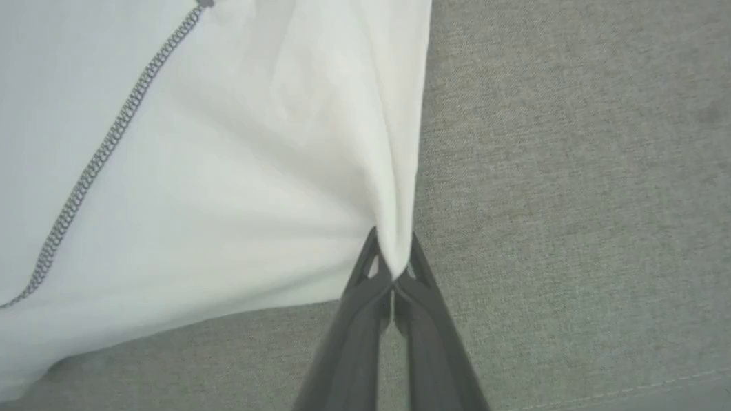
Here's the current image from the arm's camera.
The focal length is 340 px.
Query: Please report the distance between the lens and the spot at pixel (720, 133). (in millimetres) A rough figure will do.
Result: 135 mm.
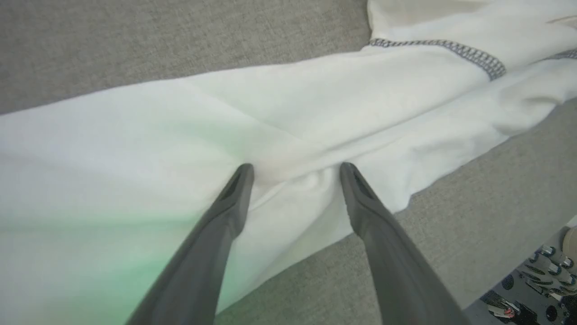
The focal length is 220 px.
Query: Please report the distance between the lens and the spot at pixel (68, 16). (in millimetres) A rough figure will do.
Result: 98 mm.
